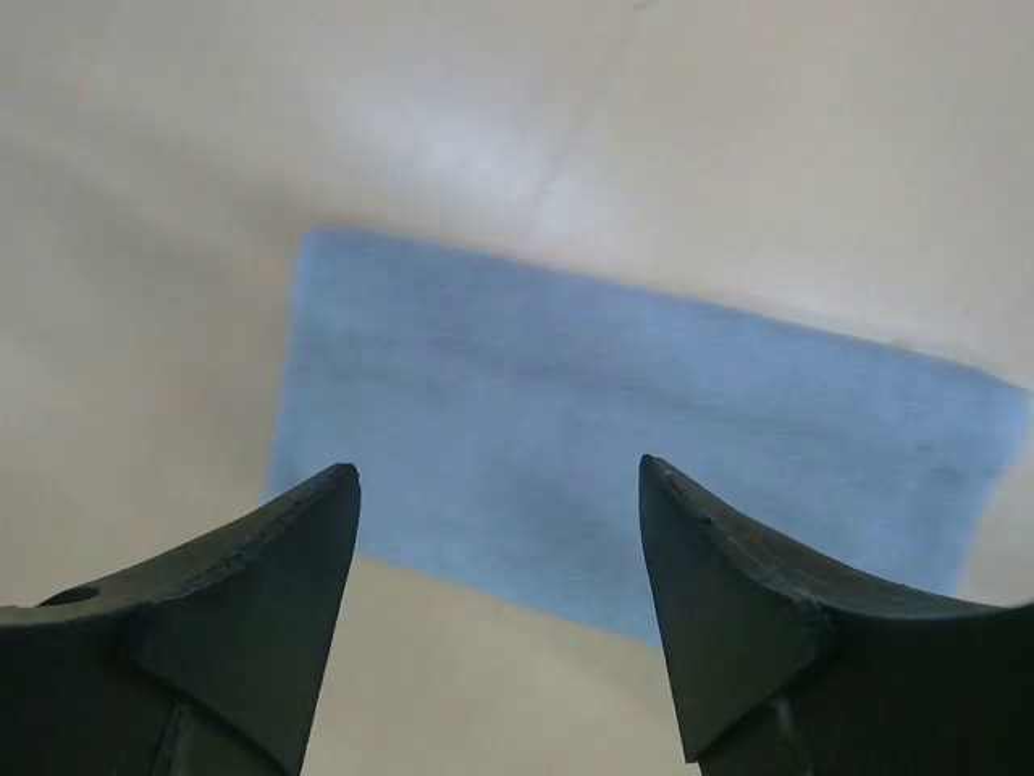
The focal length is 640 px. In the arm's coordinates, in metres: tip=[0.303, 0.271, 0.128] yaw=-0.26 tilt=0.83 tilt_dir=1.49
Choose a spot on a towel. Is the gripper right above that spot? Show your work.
Towel: pixel (629, 437)
Where the gripper would land: (555, 426)
Error right in the image: about 0.028 m
Error up in the image: about -0.004 m
Image right, in the arm's axes = (cos(yaw), sin(yaw)) = (cos(-0.26), sin(-0.26)) = (0.966, -0.257)
Image up, in the arm's axes = (-sin(yaw), cos(yaw)) = (0.257, 0.966)
Move = error right * image right + error up * image up = 0.028 * (0.966, -0.257) + (-0.004) * (0.257, 0.966) = (0.026, -0.011) m
New position = tip + move = (0.303, 0.271) + (0.026, -0.011) = (0.329, 0.260) m
Length of the move = sqrt(0.026^2 + (-0.011)^2) = 0.028 m
Lined up (within 0.02 m)? 0.028 >= 0.02, so no
